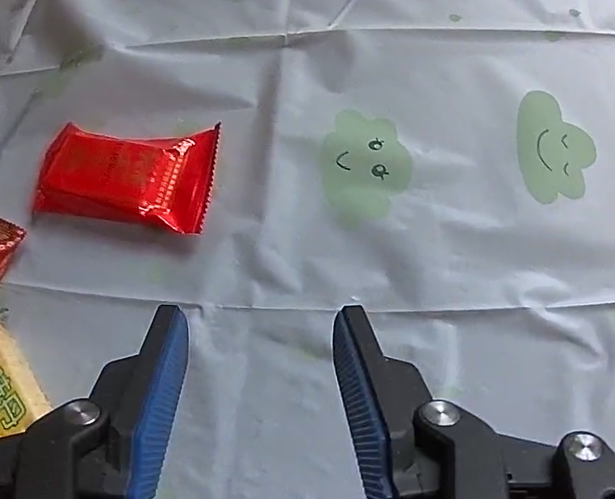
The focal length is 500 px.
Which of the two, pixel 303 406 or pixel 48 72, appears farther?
pixel 48 72

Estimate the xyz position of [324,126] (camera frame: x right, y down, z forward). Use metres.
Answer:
(0.009, -0.062, 0.248)

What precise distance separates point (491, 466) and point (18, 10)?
47.9cm

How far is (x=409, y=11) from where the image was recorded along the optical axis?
10.84 inches

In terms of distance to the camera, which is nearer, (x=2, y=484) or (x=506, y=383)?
(x=2, y=484)

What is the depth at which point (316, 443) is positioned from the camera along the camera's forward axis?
0.184 m

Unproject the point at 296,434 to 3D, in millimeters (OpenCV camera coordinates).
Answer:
(-3, 73, 187)

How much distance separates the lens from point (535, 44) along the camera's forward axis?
0.818 ft

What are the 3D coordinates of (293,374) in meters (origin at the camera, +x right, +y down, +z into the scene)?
(-0.005, 0.051, 0.198)

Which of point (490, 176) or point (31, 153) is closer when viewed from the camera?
point (490, 176)

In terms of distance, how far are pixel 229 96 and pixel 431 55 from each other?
0.385 ft

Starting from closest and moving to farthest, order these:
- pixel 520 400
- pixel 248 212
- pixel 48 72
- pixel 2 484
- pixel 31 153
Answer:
pixel 2 484 → pixel 520 400 → pixel 248 212 → pixel 31 153 → pixel 48 72

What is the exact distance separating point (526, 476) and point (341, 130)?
19.9cm

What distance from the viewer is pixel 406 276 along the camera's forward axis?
20.9cm

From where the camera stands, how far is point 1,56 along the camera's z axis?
331 millimetres

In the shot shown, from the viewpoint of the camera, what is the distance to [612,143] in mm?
216

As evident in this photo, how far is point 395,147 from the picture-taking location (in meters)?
0.236

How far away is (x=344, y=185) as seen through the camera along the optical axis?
232 millimetres

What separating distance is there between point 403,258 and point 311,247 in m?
0.041

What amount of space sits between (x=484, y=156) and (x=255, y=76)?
5.32 inches

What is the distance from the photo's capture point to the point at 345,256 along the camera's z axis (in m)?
0.217

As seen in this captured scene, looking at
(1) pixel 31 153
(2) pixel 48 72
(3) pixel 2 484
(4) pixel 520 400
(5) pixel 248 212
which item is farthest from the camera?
(2) pixel 48 72

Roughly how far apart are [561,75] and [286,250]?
0.588 feet
